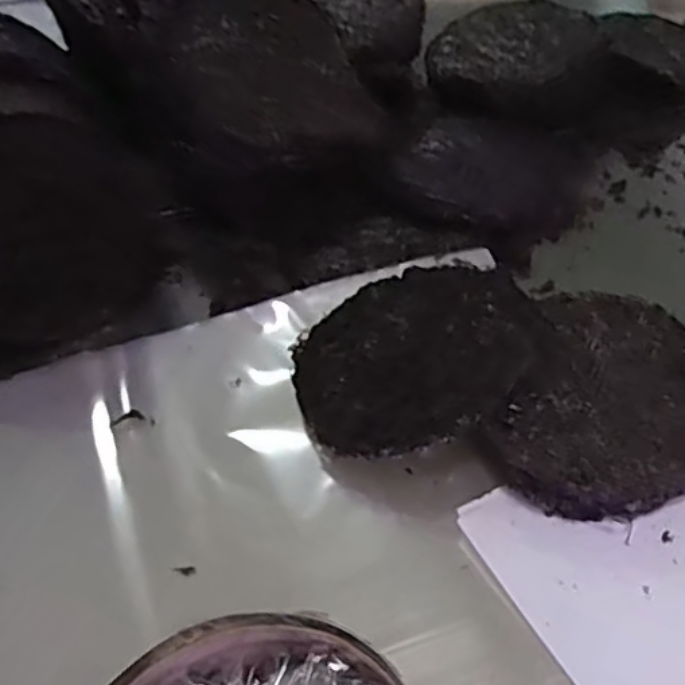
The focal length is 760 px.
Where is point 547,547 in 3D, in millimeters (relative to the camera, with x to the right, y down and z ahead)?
(142, 143, 504)

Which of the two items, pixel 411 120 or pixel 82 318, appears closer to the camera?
pixel 82 318

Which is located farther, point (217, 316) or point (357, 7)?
point (357, 7)

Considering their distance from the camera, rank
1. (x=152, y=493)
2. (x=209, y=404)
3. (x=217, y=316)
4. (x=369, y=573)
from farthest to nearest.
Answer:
(x=217, y=316), (x=209, y=404), (x=152, y=493), (x=369, y=573)

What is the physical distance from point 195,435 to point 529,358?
270 mm

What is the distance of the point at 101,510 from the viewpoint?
23.32 inches

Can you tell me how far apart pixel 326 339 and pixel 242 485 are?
0.486 ft

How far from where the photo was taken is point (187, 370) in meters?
0.675

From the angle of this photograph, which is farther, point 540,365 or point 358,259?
point 358,259

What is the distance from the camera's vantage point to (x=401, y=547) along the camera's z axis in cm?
53.5

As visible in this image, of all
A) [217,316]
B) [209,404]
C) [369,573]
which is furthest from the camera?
[217,316]

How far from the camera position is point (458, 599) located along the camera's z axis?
491 millimetres

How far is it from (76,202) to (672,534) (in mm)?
570

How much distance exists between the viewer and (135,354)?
2.306 ft

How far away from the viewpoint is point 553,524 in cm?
51.8

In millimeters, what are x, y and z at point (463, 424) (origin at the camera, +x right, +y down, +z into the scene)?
(88, 60, 541)

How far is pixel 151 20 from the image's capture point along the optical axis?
78.5cm

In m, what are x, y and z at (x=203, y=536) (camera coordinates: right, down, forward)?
(-0.097, 0.141, 0.557)

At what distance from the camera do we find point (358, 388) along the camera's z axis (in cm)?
60.7

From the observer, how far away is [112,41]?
0.841 meters

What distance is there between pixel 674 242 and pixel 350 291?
0.346 m

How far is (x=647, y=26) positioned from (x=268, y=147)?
0.561m
